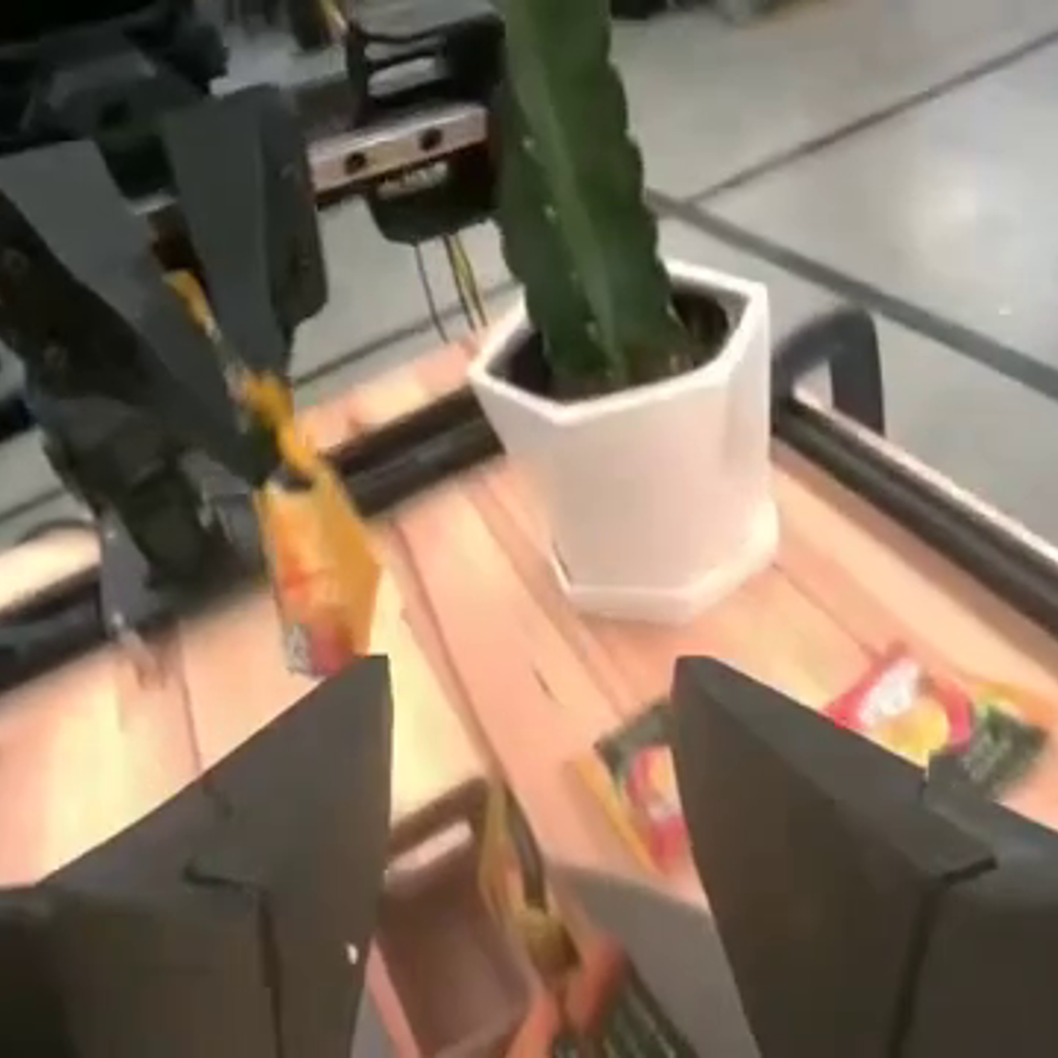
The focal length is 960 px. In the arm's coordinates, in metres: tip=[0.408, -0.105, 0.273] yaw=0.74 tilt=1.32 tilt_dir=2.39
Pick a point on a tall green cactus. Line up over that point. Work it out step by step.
Tall green cactus: pixel (568, 163)
Going straight down, the gripper lands: below the picture
Gap right in the picture: about 0.029 m
Gap up in the picture: about 0.321 m
Picture right, in the arm's axes = (cos(yaw), sin(yaw)) = (cos(0.74), sin(0.74)) = (0.738, 0.674)
Picture up, in the arm's axes = (-sin(yaw), cos(yaw)) = (-0.674, 0.738)
Move = gap right * picture right + gap up * picture up = 0.029 * (0.738, 0.674) + 0.321 * (-0.674, 0.738) = (-0.195, 0.256) m
Target = tip + move = (0.408, -0.105) + (-0.195, 0.256) = (0.213, 0.151) m
Length of the move = sqrt((-0.195)^2 + 0.256^2) = 0.322 m
Lined up already (within 0.02 m)? 0.322 >= 0.02, so no
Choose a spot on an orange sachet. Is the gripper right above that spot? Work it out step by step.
Orange sachet: pixel (312, 559)
Going straight down, the gripper lands: below the picture
Gap right in the picture: about -0.035 m
Gap up in the picture: about 0.044 m
Picture right, in the arm's axes = (cos(yaw), sin(yaw)) = (cos(0.74), sin(0.74)) = (0.738, 0.674)
Picture up, in the arm's axes = (-sin(yaw), cos(yaw)) = (-0.674, 0.738)
Move = gap right * picture right + gap up * picture up = -0.035 * (0.738, 0.674) + 0.044 * (-0.674, 0.738) = (-0.055, 0.009) m
Target = tip + move = (0.408, -0.105) + (-0.055, 0.009) = (0.353, -0.096) m
Length of the move = sqrt((-0.055)^2 + 0.009^2) = 0.056 m
Lined up (within 0.02 m)? 0.056 >= 0.02, so no
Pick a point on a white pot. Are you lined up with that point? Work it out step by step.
White pot: pixel (650, 442)
Going straight down, the gripper lands: below the picture
Gap right in the picture: about 0.034 m
Gap up in the picture: about 0.289 m
Picture right, in the arm's axes = (cos(yaw), sin(yaw)) = (cos(0.74), sin(0.74)) = (0.738, 0.674)
Picture up, in the arm's axes = (-sin(yaw), cos(yaw)) = (-0.674, 0.738)
Move = gap right * picture right + gap up * picture up = 0.034 * (0.738, 0.674) + 0.289 * (-0.674, 0.738) = (-0.170, 0.236) m
Target = tip + move = (0.408, -0.105) + (-0.170, 0.236) = (0.238, 0.131) m
Length of the move = sqrt((-0.170)^2 + 0.236^2) = 0.291 m
Lined up (within 0.02 m)? 0.291 >= 0.02, so no
